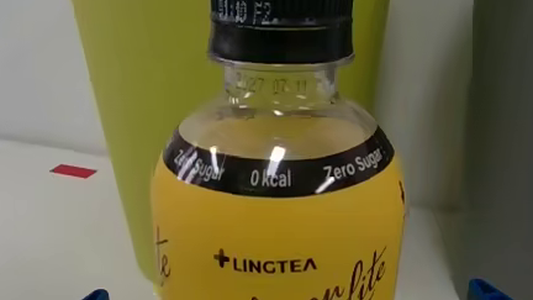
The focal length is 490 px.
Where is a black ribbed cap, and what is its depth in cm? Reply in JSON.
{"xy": [253, 4], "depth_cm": 9.2}
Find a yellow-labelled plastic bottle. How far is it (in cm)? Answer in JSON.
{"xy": [279, 229], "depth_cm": 9.4}
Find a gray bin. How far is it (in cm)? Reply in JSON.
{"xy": [526, 127], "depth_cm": 22.4}
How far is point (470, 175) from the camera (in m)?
0.28
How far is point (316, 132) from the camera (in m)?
0.10
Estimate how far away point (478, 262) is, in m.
0.28
